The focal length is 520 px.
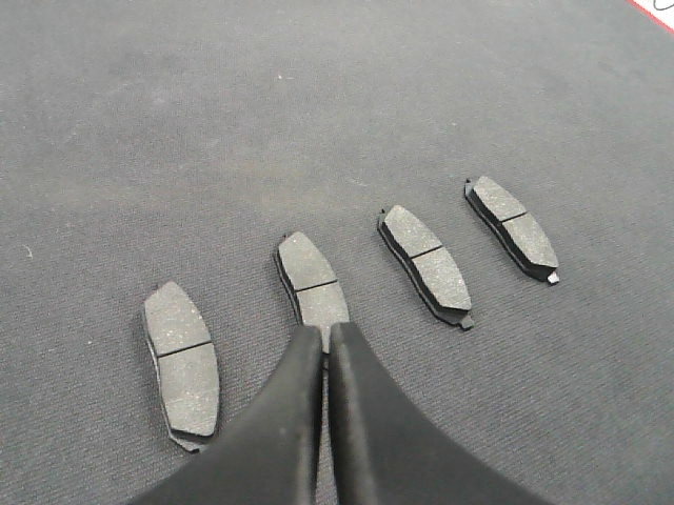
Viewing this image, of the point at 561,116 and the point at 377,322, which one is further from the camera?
the point at 561,116

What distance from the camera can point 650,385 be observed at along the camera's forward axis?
1.227 feet

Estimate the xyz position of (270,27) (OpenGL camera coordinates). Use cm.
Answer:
(-6.1, 22.0, -56.5)

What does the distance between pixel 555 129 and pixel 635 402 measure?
0.291m

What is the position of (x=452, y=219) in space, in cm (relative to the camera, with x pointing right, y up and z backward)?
(10.6, 1.0, -43.8)

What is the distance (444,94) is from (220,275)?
1.064 feet

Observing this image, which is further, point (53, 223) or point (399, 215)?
point (399, 215)

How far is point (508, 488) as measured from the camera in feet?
0.206

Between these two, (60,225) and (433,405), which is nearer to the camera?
(433,405)

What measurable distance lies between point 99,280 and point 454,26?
516mm

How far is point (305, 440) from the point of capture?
7.8 centimetres

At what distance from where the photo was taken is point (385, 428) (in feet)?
0.248

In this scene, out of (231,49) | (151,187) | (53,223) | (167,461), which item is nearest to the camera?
(167,461)

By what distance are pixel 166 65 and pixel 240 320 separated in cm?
27.8

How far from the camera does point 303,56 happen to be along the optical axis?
0.546 metres

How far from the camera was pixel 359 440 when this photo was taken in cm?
7.3

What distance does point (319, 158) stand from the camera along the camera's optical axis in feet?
1.488

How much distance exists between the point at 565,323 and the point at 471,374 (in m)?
0.095

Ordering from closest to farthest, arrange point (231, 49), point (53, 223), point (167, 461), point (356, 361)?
1. point (356, 361)
2. point (167, 461)
3. point (53, 223)
4. point (231, 49)

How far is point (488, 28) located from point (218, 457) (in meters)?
0.687

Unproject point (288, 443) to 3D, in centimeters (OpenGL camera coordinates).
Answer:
(-0.5, -3.0, -7.4)

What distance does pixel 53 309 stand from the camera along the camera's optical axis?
324mm

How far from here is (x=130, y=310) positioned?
0.334m
